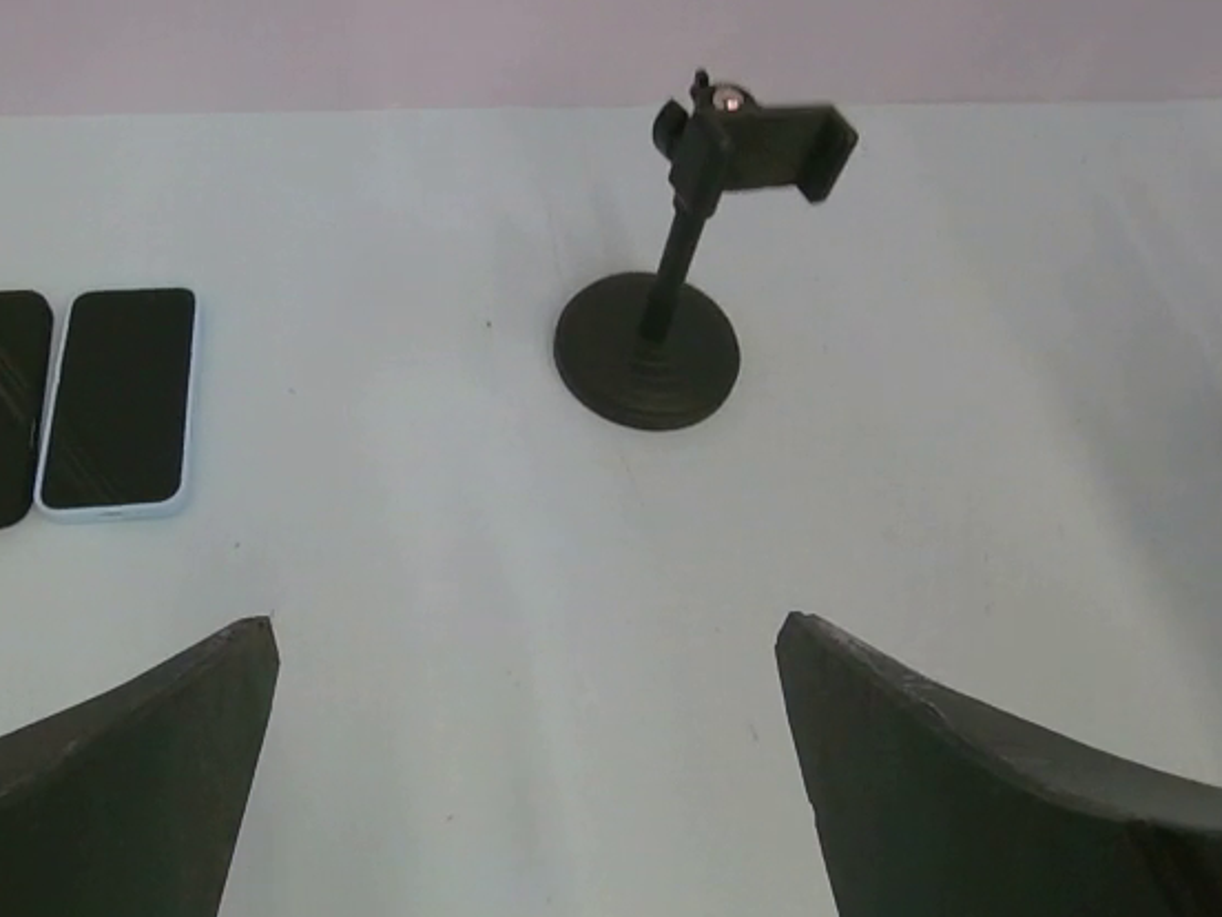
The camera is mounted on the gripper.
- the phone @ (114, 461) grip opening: 7.5 cm.
